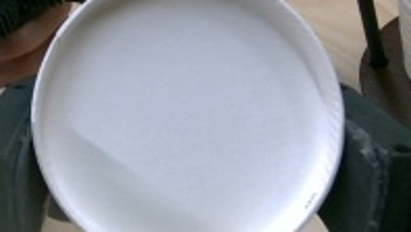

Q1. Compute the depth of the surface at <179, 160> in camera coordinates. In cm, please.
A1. 7.9

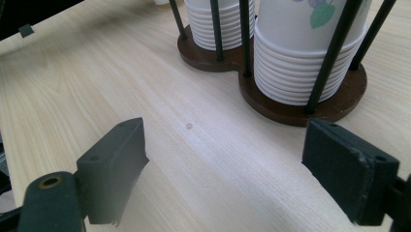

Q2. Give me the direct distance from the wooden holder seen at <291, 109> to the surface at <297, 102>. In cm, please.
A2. 0.8

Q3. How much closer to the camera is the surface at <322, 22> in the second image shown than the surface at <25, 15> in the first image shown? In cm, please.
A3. 5.9

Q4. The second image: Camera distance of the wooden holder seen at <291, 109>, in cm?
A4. 16.8

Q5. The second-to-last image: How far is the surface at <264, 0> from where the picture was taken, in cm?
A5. 8.1

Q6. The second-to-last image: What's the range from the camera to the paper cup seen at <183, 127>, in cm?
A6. 8.0

